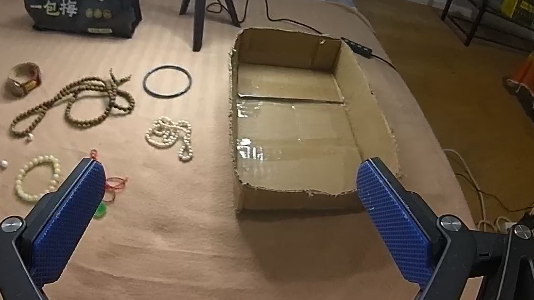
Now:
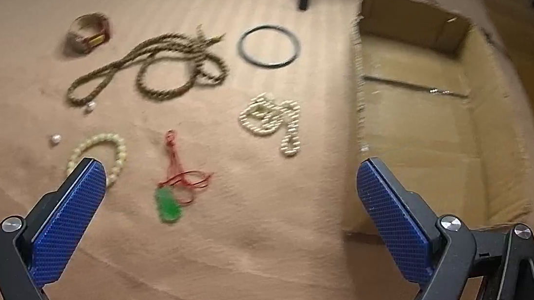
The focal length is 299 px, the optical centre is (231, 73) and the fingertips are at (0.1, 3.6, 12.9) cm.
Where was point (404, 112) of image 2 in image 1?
[281, 120]
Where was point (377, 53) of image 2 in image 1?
[256, 78]
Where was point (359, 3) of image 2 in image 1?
[235, 40]
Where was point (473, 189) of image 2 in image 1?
[351, 170]
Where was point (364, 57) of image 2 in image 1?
[240, 81]
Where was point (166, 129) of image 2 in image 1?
[90, 149]
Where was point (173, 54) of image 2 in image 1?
[92, 93]
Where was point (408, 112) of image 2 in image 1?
[285, 119]
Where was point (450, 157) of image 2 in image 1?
[328, 149]
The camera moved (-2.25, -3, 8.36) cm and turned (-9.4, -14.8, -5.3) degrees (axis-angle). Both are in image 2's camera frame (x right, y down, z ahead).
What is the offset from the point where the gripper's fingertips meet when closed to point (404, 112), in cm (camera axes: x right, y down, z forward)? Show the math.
In image 1: (281, 120)
Lens distortion: too large to triangulate
Depth ≈ 26.9 cm
Right of the camera ≈ 17.9 cm
Down from the camera ≈ 4.1 cm
Offset = (right, down, depth) - fingertips = (17.9, 4.1, 26.9) - (0.1, 3.6, 12.9) = (17.8, 0.5, 14.0) cm
Would closing now pinch that exact spot? no
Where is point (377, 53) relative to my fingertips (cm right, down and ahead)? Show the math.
In image 1: (256, 78)
Lens distortion: too large to triangulate
Depth ≈ 32.5 cm
Right of the camera ≈ 17.4 cm
Down from the camera ≈ -2.3 cm
Offset = (right, down, depth) - fingertips = (17.4, -2.3, 32.5) - (0.1, 3.6, 12.9) = (17.3, -5.9, 19.6) cm
Would closing now pinch that exact spot? no
